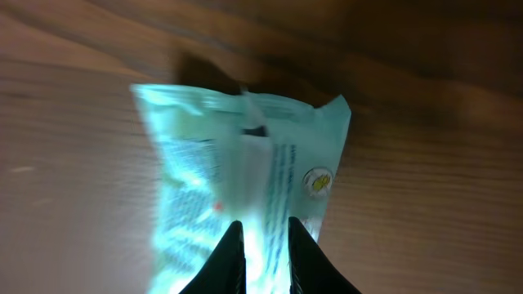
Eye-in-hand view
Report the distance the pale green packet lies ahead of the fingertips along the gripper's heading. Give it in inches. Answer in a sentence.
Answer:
The forward offset of the pale green packet from the gripper's fingertips along the approach axis is 1.2 inches.
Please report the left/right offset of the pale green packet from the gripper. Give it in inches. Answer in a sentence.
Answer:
The off-center distance of the pale green packet from the gripper centerline is 0.8 inches to the left.
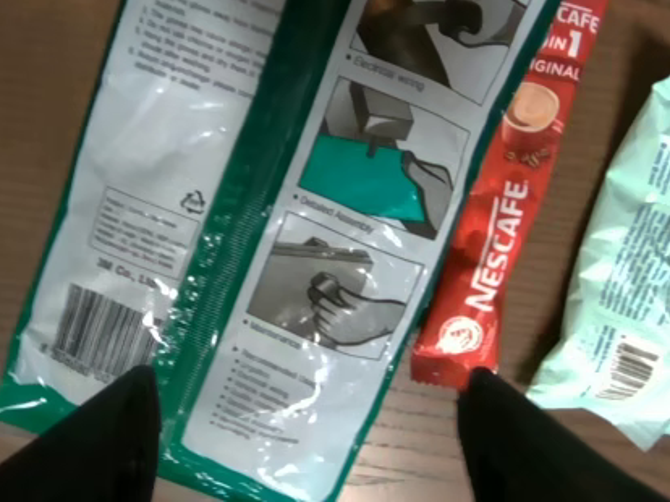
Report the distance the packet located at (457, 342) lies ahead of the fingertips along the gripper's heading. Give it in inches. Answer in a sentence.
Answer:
The forward offset of the packet located at (457, 342) from the gripper's fingertips along the approach axis is 3.1 inches.
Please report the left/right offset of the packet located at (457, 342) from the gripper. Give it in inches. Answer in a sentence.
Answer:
The off-center distance of the packet located at (457, 342) from the gripper centerline is 2.1 inches to the right.
